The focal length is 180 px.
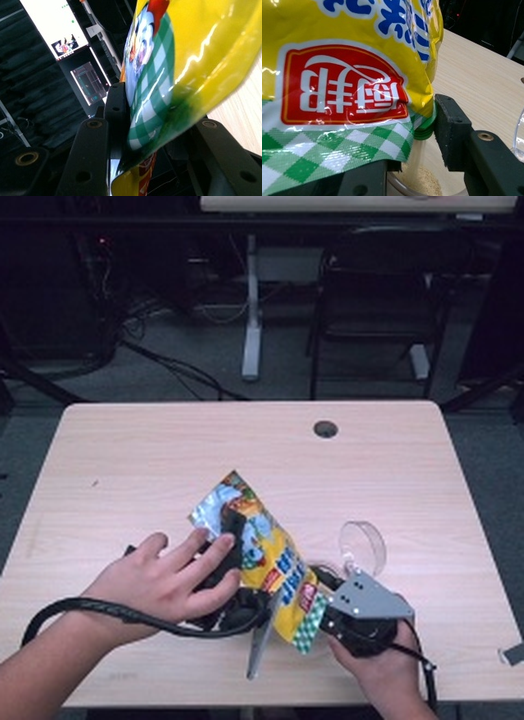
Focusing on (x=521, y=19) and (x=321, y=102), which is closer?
(x=321, y=102)

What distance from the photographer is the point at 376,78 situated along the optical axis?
70 mm

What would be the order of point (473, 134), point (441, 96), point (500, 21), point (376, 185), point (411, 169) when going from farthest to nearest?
1. point (500, 21)
2. point (411, 169)
3. point (441, 96)
4. point (473, 134)
5. point (376, 185)

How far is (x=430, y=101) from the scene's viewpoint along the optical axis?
85 millimetres

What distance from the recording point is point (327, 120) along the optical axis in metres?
0.061

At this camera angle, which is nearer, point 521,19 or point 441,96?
point 441,96

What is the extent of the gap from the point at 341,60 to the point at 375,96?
0.057 feet

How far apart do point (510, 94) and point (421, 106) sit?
1.110 feet

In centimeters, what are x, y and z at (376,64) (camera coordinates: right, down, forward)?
(-0.6, -1.3, 6.9)

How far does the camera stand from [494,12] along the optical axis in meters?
1.575

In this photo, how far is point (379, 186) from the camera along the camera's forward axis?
50 millimetres

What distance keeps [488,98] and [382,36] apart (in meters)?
0.311

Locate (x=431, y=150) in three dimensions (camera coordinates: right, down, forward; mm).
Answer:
(48, 65, 218)

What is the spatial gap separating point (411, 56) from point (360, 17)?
0.025 metres

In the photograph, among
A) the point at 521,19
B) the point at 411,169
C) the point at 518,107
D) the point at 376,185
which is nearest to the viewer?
the point at 376,185

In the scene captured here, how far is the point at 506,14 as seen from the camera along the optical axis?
62.43 inches

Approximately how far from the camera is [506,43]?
5.434 feet

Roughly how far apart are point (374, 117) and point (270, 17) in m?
0.043

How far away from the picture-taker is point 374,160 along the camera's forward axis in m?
0.059

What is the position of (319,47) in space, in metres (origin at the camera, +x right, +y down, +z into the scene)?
(-0.023, -0.016, 0.058)

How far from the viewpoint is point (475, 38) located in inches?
66.35

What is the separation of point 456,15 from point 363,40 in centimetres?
213.4

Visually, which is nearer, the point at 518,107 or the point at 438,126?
the point at 438,126
